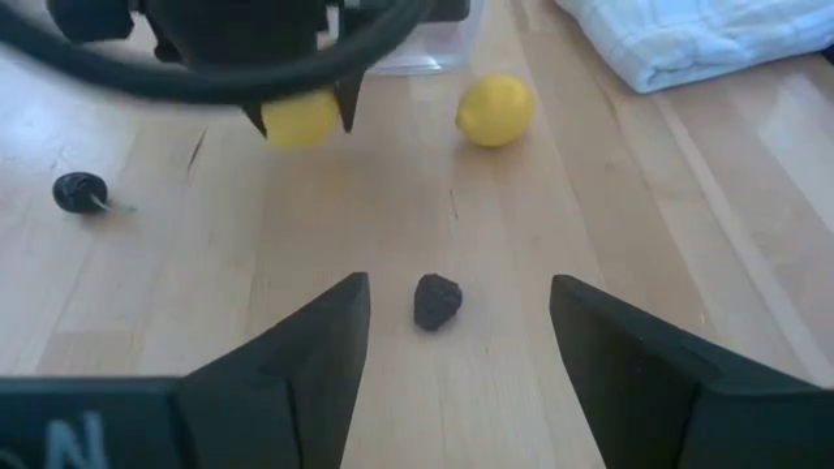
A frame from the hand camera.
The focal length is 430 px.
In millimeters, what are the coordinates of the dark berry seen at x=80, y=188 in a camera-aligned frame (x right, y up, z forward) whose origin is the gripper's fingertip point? -201, 45, 128
